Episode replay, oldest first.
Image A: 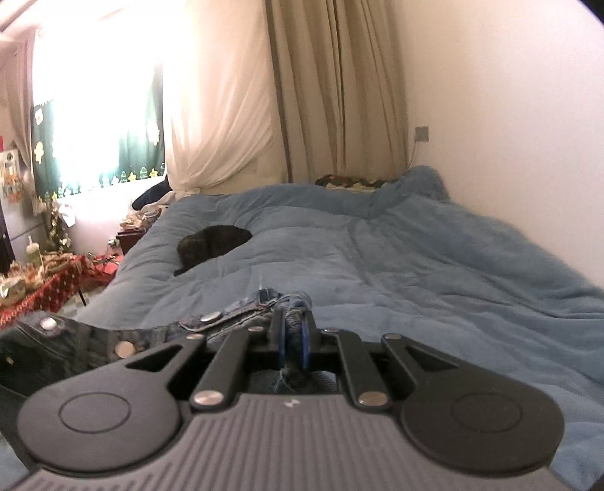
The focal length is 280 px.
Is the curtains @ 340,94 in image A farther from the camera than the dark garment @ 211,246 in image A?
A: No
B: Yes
B
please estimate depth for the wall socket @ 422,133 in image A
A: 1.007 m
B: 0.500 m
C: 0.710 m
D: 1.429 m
D
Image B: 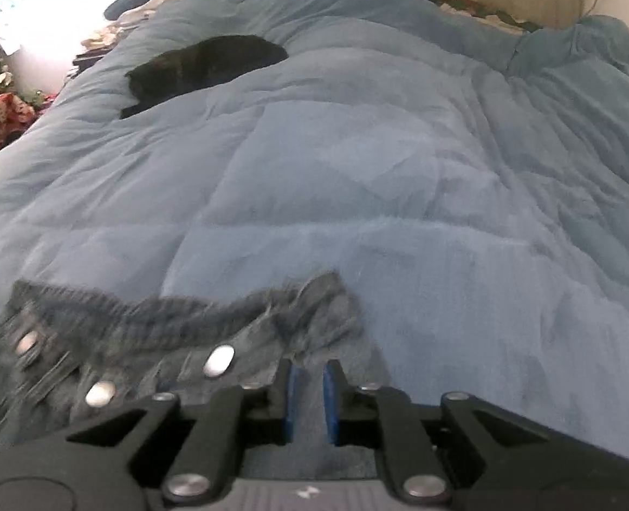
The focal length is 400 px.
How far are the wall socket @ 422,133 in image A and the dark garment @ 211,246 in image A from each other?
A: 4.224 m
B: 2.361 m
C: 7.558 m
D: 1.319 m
D
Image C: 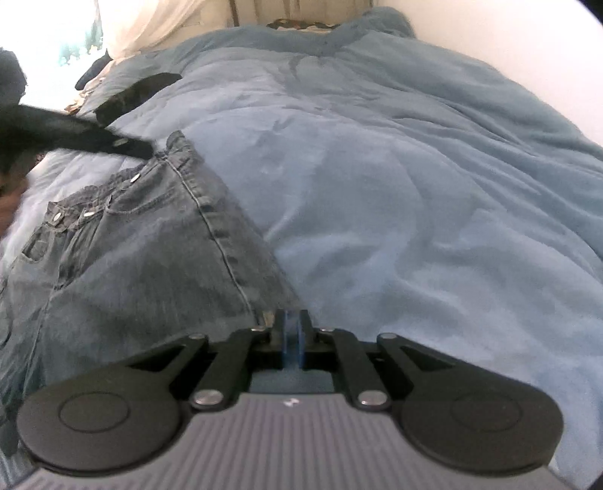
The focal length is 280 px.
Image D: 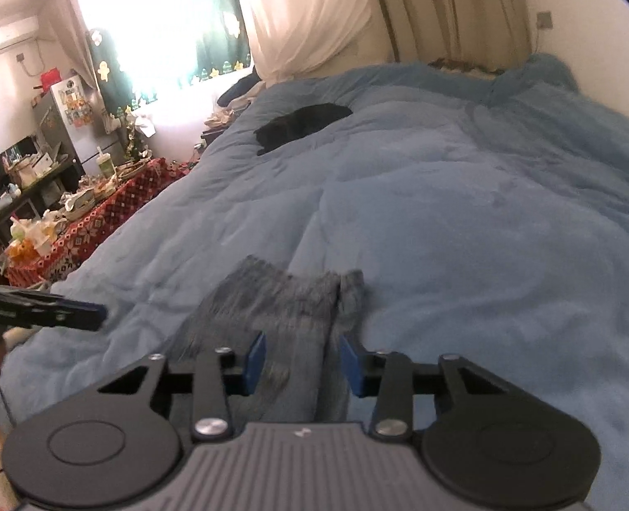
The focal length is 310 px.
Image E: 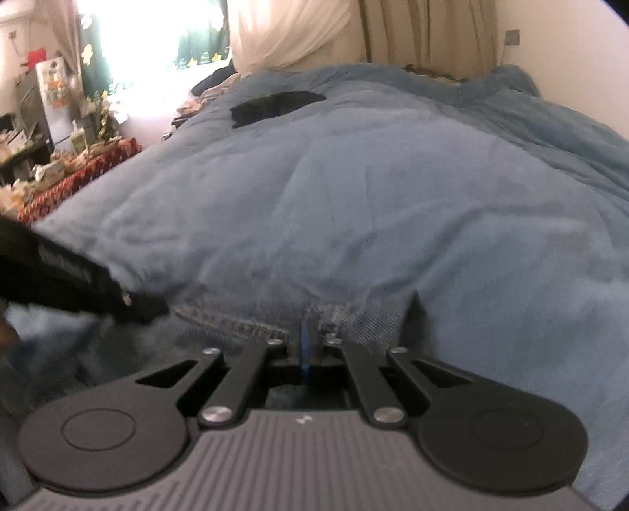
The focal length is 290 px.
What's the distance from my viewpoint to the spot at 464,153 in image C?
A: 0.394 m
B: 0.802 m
A
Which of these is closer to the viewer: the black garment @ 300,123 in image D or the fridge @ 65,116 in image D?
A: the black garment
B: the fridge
A
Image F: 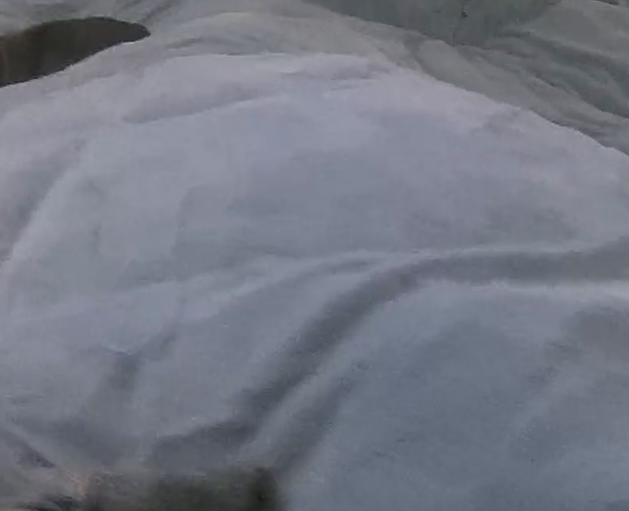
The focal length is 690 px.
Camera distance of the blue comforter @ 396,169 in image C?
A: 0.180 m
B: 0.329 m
B
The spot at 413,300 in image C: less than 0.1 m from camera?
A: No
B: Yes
A
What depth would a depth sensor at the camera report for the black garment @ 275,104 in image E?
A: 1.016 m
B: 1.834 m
A
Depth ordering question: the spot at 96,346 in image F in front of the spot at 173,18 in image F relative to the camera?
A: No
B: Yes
B
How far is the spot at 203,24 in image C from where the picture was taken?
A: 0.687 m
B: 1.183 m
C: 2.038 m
B
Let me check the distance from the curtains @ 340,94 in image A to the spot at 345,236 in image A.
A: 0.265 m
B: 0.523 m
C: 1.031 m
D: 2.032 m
C
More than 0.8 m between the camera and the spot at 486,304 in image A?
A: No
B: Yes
A
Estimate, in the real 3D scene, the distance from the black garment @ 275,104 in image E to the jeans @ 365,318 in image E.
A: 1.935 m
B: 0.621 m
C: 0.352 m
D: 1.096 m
D
